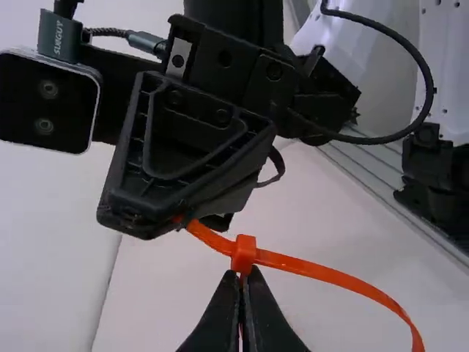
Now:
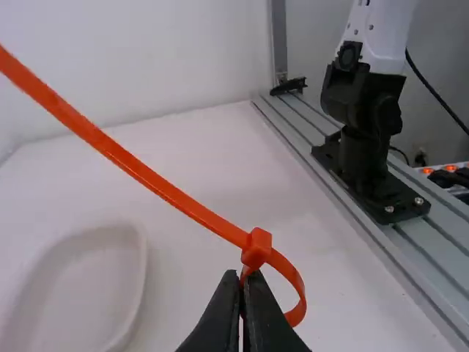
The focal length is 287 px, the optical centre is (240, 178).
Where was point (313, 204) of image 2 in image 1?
[412, 248]
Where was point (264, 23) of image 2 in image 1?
hidden
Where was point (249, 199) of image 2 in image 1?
[348, 253]
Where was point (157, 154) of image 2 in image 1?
[244, 217]
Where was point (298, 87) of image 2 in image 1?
[351, 118]
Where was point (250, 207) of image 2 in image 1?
[353, 262]
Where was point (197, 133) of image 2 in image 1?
[271, 186]
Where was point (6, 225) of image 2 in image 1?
[150, 312]
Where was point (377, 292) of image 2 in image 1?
out of view
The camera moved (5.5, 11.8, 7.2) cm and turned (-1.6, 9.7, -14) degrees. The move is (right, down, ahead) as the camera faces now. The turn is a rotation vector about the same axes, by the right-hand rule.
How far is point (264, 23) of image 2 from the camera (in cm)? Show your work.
Same point in image 1: hidden, so can't triangulate
Estimated depth ≈ 79.8 cm
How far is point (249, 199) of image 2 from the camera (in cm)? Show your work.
Same point in image 1: (348, 253)
Lens distortion: small
Without the rotation = (348, 253) rotated by (1.6, -9.7, 14) degrees = (276, 259)
Shift in y = 259 - 199 = 60 px
Pixels from centre = 259 - 178 = 81 px
Depth = (focal length × move down - pixels from centre × move ahead) / shift = (287 × 11.8 - 81 × 7.2) / 60 = (3386.6 - 583.2) / 60 = 2803.4 / 60 = 46.7 cm
